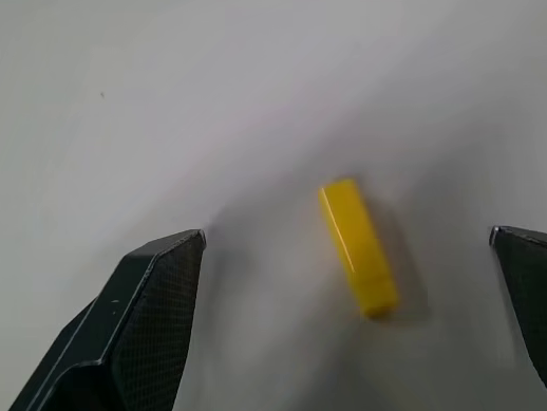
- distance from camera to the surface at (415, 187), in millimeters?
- 116 mm
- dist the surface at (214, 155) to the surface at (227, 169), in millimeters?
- 7 mm
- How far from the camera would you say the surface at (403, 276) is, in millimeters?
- 105 mm
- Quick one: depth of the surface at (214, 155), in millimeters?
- 127 mm
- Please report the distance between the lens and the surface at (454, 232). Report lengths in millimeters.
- 108 mm
